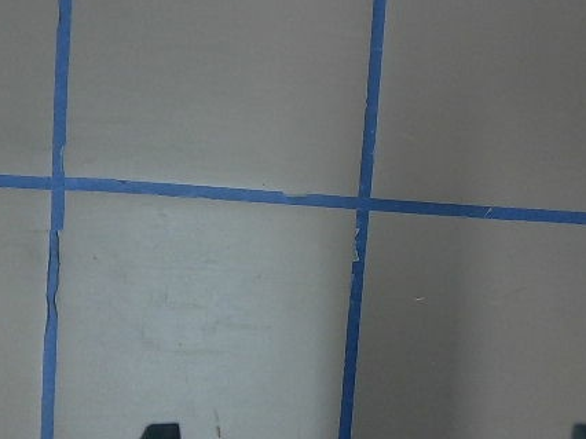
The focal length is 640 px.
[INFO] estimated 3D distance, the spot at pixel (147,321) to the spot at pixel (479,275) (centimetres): 26.9
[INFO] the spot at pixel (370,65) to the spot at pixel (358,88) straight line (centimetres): 2.0
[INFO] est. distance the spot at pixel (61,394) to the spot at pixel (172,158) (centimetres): 21.1
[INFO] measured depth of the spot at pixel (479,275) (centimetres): 51.0
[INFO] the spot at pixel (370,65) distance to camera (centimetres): 49.4
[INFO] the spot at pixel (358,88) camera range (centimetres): 49.6
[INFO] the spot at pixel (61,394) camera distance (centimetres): 52.6
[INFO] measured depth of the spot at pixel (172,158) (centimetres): 50.4
